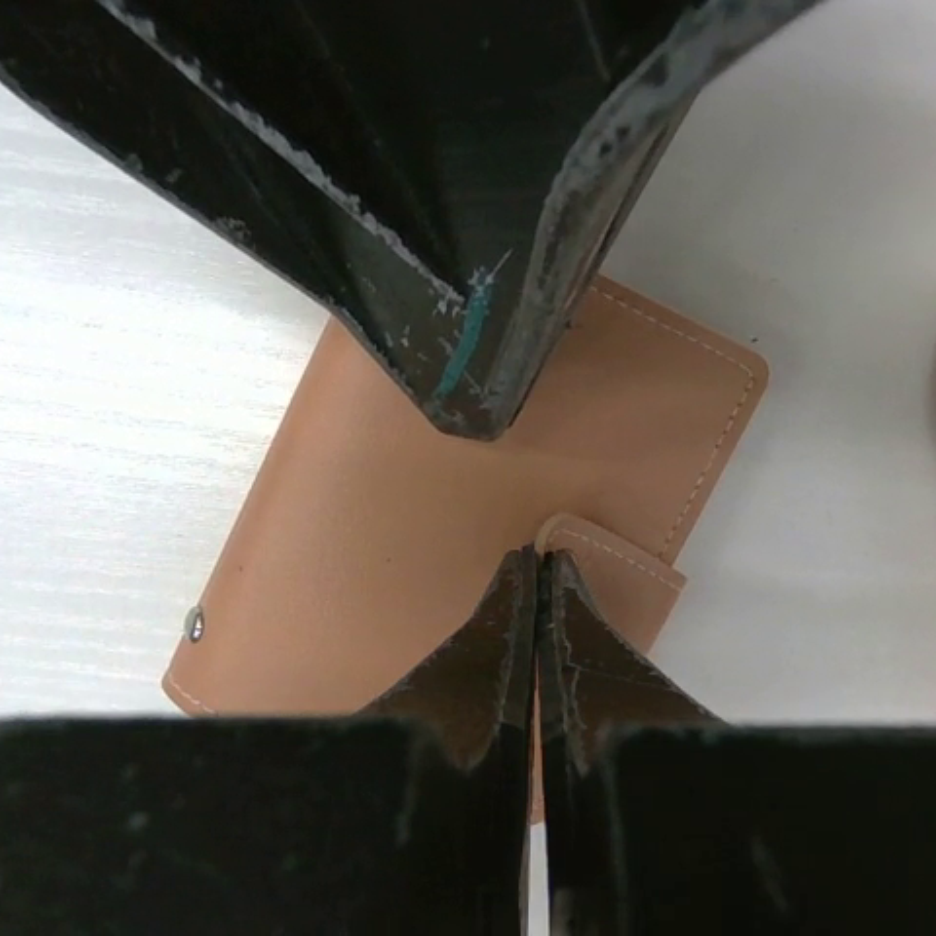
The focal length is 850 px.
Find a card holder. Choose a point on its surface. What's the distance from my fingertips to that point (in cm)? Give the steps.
Where the fingertips would meet: at (536, 566), depth ~ 15.0 cm
Card holder: at (387, 511), depth ~ 15.3 cm
Ahead = object depth - fingertip depth = 15.3 - 15.0 = 0.3 cm
Right of the fingertips ~ -2.7 cm
Down from the fingertips ~ -0.9 cm
Total distance = sqrt(ahead**2 + right**2 + down**2) = sqrt(0.3**2 + (-2.7)**2 + (-0.9)**2) = 2.9 cm
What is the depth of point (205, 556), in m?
0.162
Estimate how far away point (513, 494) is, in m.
0.155
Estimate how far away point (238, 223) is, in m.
0.095
